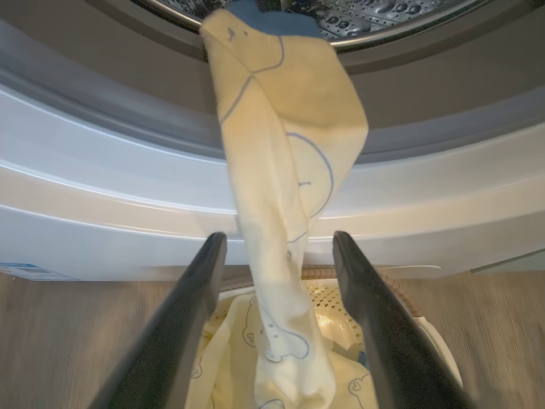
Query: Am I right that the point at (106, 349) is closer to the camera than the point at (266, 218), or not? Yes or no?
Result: no
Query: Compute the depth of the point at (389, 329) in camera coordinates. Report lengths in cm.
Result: 6.5 cm
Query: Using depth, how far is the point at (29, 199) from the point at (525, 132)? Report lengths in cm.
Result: 27.5 cm
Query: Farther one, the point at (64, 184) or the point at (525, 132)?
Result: the point at (64, 184)
